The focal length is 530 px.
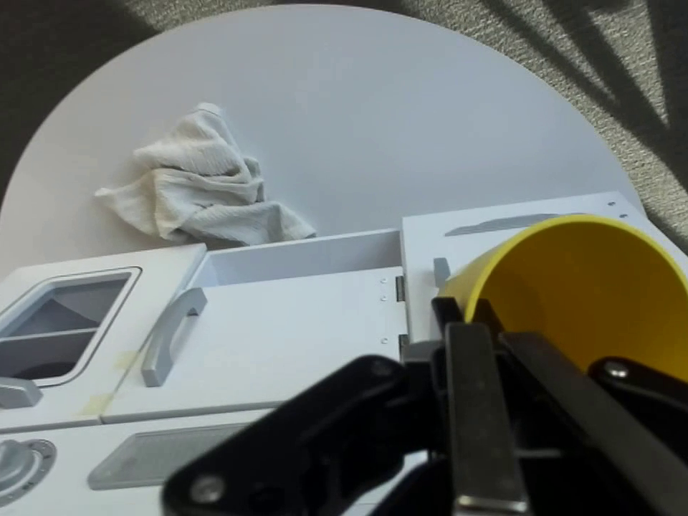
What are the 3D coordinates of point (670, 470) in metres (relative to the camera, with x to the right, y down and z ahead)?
(0.049, 0.032, 0.077)

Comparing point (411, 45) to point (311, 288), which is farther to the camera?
point (411, 45)

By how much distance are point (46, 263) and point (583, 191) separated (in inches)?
28.55

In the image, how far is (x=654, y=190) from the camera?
4.645 feet

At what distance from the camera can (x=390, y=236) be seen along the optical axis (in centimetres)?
63.2

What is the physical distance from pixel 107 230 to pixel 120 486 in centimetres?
44.9

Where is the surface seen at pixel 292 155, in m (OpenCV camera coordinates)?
(-0.063, -0.127, 0.659)

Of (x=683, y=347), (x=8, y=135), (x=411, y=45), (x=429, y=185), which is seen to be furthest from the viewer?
(x=8, y=135)

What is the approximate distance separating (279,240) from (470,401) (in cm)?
61.6

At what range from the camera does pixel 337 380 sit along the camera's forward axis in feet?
0.373

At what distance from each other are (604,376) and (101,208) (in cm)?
70.3

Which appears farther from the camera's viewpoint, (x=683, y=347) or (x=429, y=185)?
(x=429, y=185)

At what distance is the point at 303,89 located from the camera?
2.053 feet

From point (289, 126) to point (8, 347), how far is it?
38.5cm

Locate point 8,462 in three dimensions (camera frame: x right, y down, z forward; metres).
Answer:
(-0.229, 0.141, 0.371)

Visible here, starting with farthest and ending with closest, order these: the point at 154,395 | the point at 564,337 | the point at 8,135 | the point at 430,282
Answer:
the point at 8,135
the point at 430,282
the point at 154,395
the point at 564,337

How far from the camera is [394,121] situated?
2.077ft

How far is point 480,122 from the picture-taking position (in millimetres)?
627

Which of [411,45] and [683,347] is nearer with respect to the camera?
[683,347]

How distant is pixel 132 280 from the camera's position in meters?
0.601

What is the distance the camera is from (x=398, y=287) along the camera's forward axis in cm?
50.1

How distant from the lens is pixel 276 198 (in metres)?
0.686

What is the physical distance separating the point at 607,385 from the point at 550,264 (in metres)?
0.092
